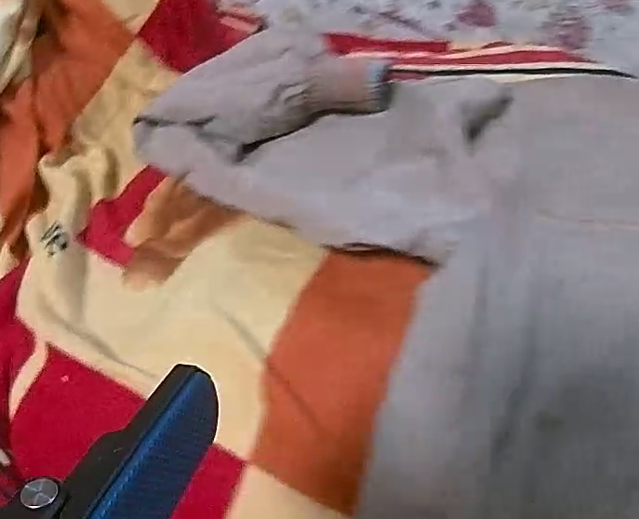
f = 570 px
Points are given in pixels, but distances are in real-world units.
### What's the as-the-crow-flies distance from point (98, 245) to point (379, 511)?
Around 0.240 m

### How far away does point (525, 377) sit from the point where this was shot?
Around 0.222 m

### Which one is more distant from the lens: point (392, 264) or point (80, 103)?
Point (80, 103)

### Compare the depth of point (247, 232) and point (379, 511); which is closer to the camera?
Point (379, 511)

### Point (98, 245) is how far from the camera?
Around 0.346 m

